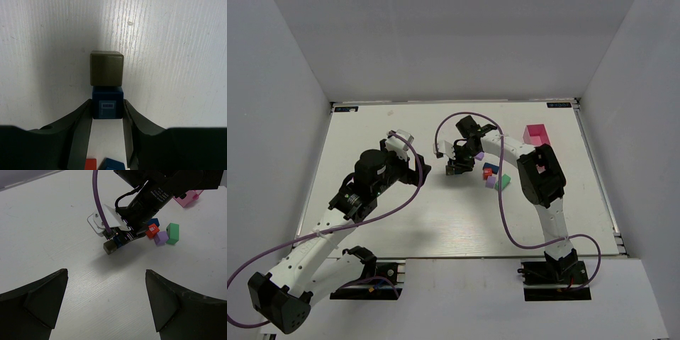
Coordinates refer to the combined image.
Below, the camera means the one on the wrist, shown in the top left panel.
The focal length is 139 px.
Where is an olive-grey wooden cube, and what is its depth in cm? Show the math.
Position in the image: (106, 67)
Edges: (89, 68), (122, 69)
Size in the image = sqrt((122 - 89)**2 + (69 - 68)**2) = 33 px
Real size ~ 2.9 cm
Distance from the camera = focal length * real size / size in the image = 139 * 2.9 / 33 = 12.2 cm
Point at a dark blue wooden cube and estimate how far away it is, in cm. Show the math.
Position in the image: (108, 99)
Edges: (93, 102), (122, 102)
Size in the image = 122 - 93 = 29 px
Real size ~ 2.8 cm
Distance from the camera = focal length * real size / size in the image = 139 * 2.8 / 29 = 13.4 cm
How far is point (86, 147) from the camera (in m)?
0.111
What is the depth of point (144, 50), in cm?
14.8
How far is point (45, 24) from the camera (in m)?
0.131
